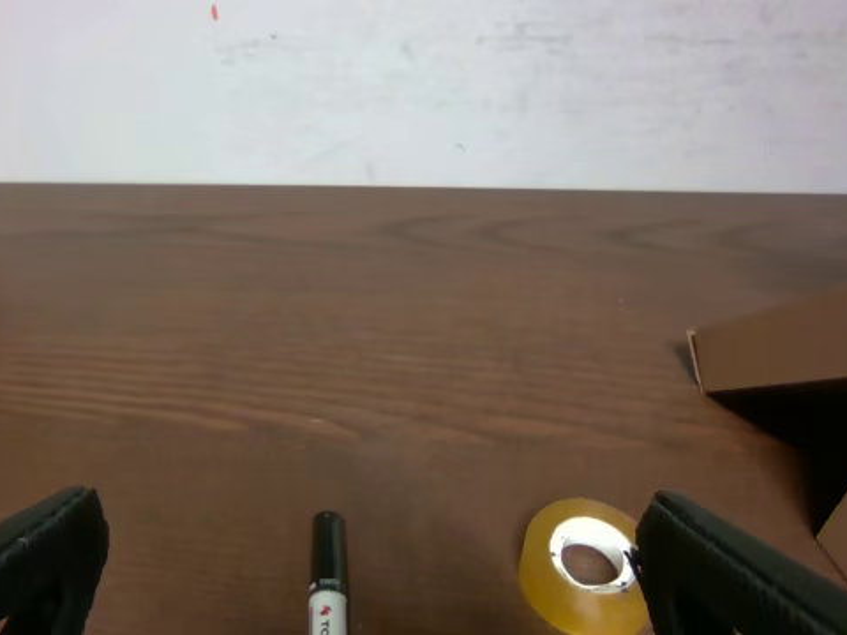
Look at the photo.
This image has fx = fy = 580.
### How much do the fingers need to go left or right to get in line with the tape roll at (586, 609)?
Right by 8.6 cm.

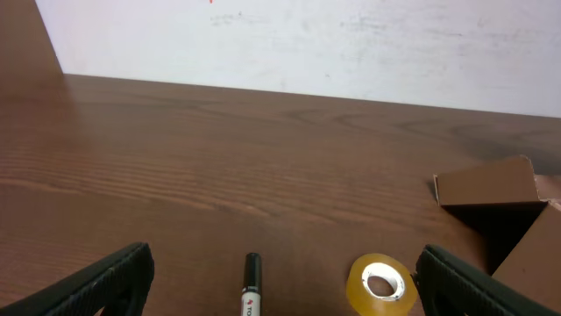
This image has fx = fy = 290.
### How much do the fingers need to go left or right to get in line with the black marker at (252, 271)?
Left by 2.6 cm.

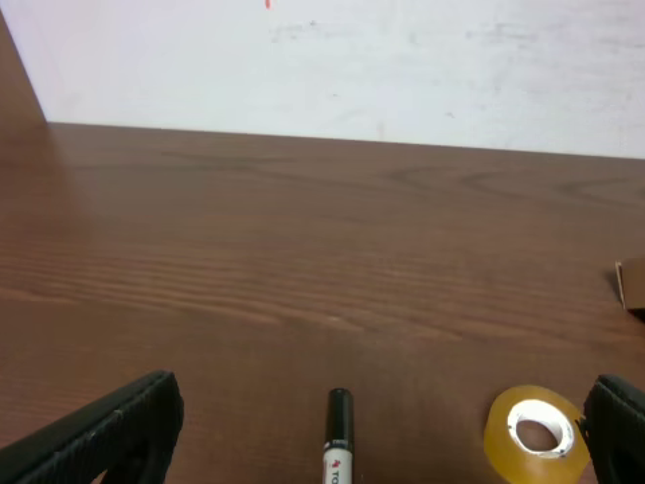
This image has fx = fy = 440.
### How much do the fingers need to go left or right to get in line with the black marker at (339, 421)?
Left by 2.2 cm.

